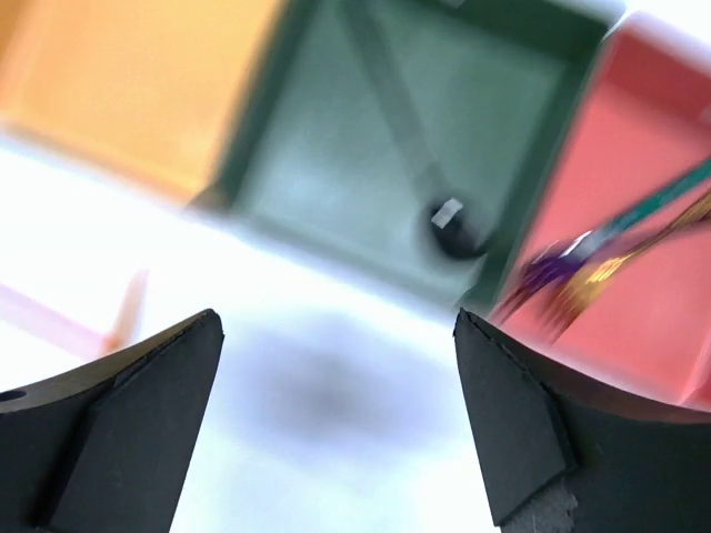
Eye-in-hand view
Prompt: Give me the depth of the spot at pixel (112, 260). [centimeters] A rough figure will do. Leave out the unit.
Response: 31

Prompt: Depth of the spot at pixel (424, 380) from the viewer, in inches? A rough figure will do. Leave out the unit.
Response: 12

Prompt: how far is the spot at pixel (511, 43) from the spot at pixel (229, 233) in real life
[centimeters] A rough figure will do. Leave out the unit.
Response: 24

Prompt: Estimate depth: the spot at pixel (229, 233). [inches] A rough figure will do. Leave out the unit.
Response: 12

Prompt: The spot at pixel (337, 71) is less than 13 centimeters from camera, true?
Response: No.

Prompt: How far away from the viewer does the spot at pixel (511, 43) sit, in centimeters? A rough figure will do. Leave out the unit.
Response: 31

